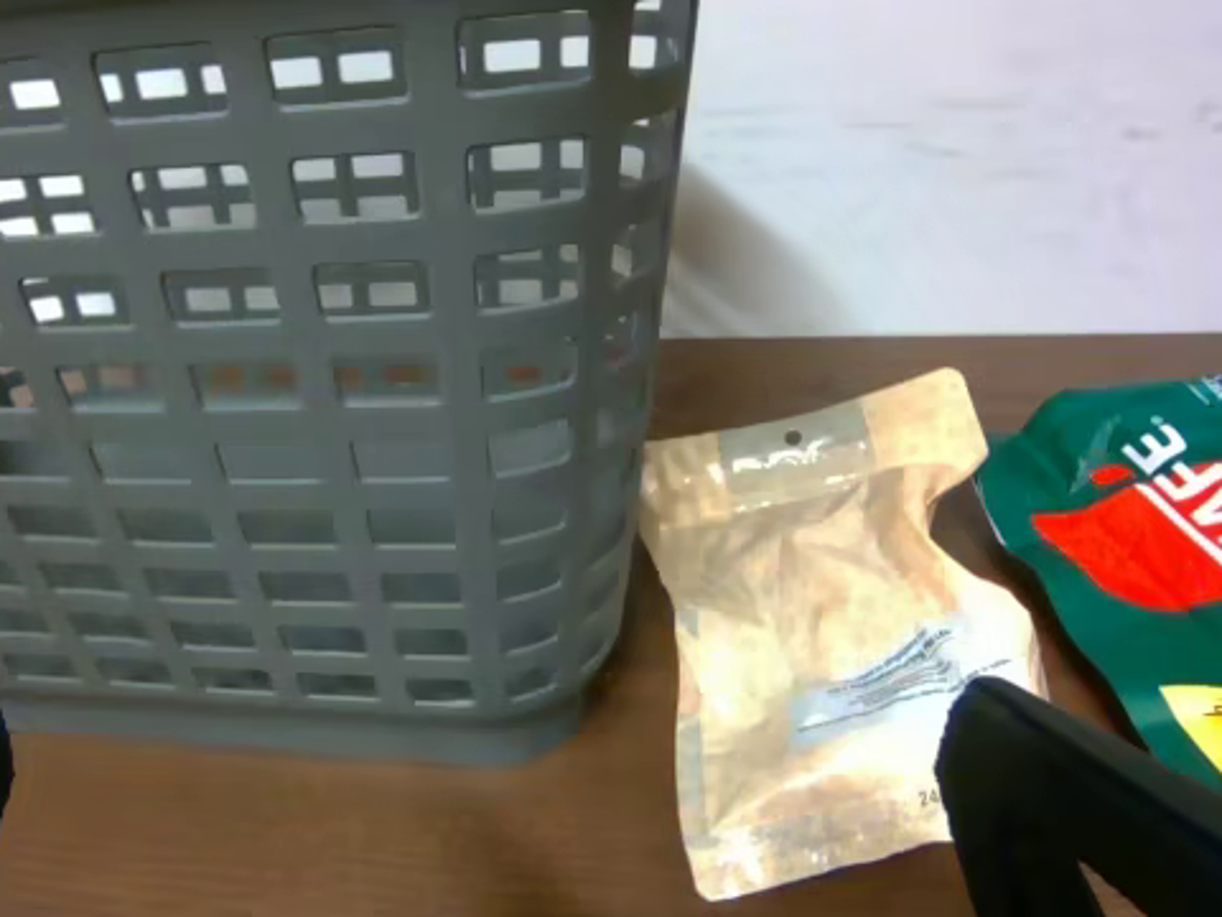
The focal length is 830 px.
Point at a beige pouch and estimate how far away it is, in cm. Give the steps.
Pixel: (843, 627)
Opposite edges: (681, 672), (1007, 591)
Apparent size = sqrt((1007 - 681)^2 + (672 - 591)^2) = 336 px
Actual size ≈ 11.0 cm
Distance from the camera = focal length * actual size / apparent size = 830 * 11.0 / 336 = 27.2 cm
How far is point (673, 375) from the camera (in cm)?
55.9
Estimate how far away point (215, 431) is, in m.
0.205
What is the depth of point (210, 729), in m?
0.306
